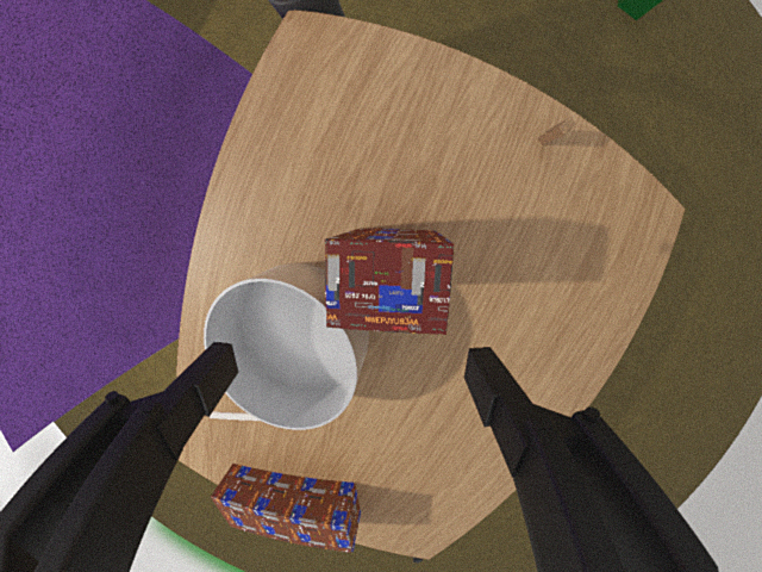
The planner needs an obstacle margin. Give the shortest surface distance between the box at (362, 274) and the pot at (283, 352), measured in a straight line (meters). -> 0.015 m.
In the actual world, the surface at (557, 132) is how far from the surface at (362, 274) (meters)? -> 0.246 m.
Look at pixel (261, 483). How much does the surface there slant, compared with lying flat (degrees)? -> 90 deg.
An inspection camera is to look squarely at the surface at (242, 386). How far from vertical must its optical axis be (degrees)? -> 90 deg.
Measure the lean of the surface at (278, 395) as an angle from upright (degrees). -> 0 deg.
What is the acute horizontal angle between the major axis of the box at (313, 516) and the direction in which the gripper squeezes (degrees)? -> 4 deg.
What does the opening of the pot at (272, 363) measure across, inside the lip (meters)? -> 0.173 m.
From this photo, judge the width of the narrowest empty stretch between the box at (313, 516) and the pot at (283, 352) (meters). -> 0.199 m.
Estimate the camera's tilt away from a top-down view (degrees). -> 15 deg.
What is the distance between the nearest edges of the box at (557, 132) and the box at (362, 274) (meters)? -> 0.167 m.
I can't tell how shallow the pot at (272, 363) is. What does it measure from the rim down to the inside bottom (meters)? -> 0.081 m.
